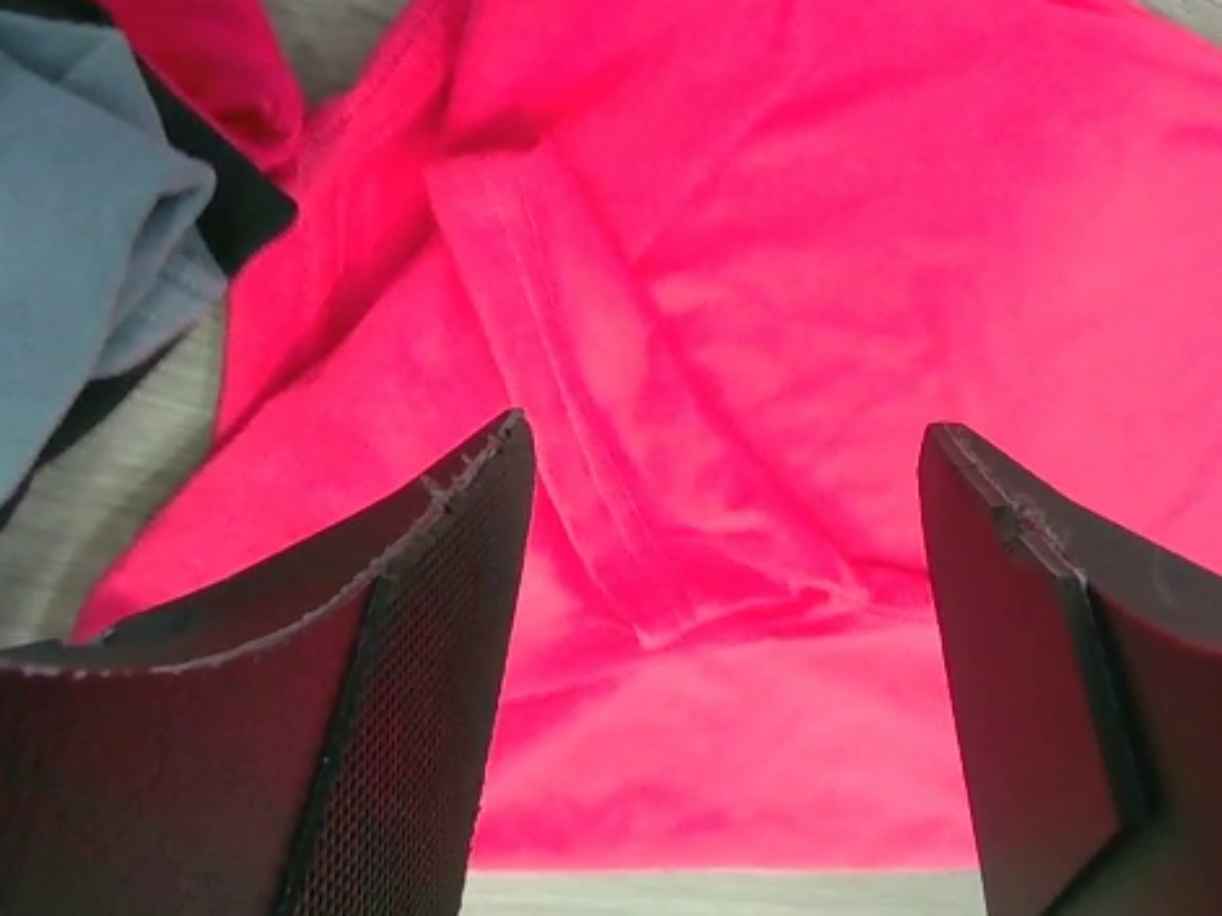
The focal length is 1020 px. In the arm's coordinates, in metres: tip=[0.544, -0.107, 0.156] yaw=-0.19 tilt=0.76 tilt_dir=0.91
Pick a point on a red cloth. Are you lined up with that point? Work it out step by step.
Red cloth: pixel (758, 159)
Where the gripper would land if lowered vertically: (557, 293)
Offset right in the picture ~ 0.060 m
Offset up in the picture ~ 0.030 m
Picture right, in the arm's axes = (cos(yaw), sin(yaw)) = (cos(-0.19), sin(-0.19)) = (0.982, -0.189)
Picture up, in the arm's axes = (-sin(yaw), cos(yaw)) = (0.189, 0.982)
Move = offset right * picture right + offset up * picture up = 0.060 * (0.982, -0.189) + 0.030 * (0.189, 0.982) = (0.065, 0.018) m
Target = tip + move = (0.544, -0.107) + (0.065, 0.018) = (0.609, -0.089) m
Length of the move = sqrt(0.065**2 + 0.018**2) = 0.067 m
Lined up (within 0.02 m)? 0.067 >= 0.02, so no
